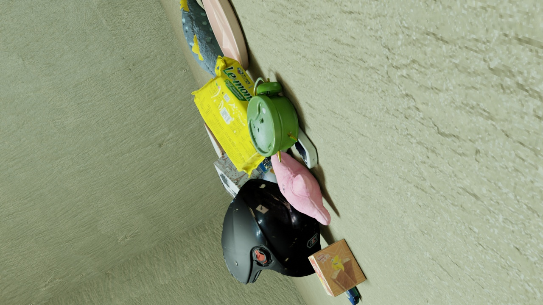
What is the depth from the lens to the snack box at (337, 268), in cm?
84.4
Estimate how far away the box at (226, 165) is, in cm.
119.2
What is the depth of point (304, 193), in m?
0.787
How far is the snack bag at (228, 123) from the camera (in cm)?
87.0
